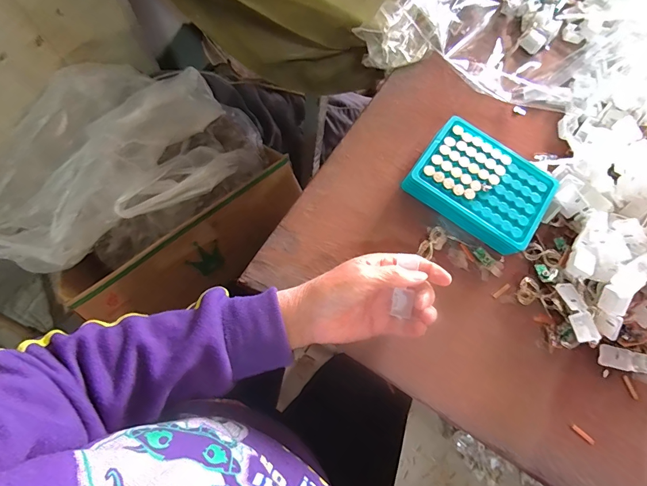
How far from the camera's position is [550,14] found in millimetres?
475

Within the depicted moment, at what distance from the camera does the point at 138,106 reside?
0.58 m

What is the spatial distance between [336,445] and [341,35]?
1.799ft

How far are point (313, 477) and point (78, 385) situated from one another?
0.661 ft

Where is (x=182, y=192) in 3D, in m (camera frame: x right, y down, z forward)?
(-0.203, -0.073, 0.526)

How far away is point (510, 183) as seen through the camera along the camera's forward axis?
37.6cm

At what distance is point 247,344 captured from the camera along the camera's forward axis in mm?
297

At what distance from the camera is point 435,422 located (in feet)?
3.27

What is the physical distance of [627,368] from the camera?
353 millimetres

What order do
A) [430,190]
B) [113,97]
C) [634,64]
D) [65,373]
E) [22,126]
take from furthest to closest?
[113,97] > [22,126] > [634,64] > [430,190] > [65,373]

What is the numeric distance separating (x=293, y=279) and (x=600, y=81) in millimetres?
447

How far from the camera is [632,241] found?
0.35 metres

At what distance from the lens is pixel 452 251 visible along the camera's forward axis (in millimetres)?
381

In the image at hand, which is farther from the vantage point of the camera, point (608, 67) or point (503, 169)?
point (608, 67)

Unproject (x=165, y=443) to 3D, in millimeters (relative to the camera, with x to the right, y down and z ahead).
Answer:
(-106, 134, 245)

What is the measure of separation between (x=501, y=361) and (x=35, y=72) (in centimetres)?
75.2

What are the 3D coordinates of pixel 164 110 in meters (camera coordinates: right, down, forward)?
(-0.264, -0.219, 0.606)

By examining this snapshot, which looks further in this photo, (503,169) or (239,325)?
(503,169)

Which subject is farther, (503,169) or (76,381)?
(503,169)

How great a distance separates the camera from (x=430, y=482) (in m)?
0.97

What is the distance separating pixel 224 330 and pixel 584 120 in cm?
46.9

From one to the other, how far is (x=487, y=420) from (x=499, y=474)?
0.80 m

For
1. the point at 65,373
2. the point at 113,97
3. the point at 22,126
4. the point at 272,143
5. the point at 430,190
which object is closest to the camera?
the point at 65,373
